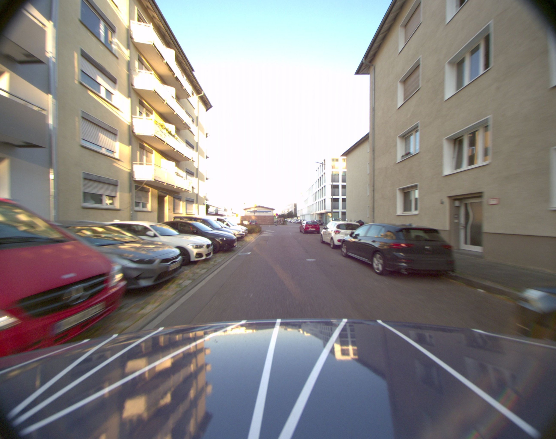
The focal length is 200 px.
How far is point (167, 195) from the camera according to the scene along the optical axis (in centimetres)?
1567

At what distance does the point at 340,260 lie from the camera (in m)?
8.10

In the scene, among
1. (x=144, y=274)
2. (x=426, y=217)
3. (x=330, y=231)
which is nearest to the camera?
(x=144, y=274)

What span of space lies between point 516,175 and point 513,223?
4.58 ft

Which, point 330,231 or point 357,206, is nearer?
point 330,231

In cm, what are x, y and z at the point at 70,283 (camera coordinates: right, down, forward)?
(-250, 74, 234)

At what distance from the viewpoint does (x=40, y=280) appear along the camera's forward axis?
2143mm

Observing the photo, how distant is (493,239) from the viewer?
630 cm

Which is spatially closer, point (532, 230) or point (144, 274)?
point (144, 274)

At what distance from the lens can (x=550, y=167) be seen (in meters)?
4.94

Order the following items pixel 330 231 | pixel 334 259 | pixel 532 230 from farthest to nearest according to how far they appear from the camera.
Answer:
pixel 330 231 → pixel 334 259 → pixel 532 230

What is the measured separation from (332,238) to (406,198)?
197 inches

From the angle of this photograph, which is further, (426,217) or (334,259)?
(426,217)

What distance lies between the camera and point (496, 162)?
6.19 m

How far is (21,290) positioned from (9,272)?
0.32m

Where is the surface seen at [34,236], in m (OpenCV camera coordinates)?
(-3.52, 0.22, 2.81)

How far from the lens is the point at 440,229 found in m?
8.30

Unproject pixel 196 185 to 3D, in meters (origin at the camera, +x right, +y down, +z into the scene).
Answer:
(-8.93, -3.94, 21.10)

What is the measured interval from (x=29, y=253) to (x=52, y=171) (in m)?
7.93

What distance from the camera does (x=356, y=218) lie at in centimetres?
2819

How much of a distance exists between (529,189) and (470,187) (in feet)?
5.63

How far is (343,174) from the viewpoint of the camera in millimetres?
49808

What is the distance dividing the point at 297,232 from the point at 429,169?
16.5 m
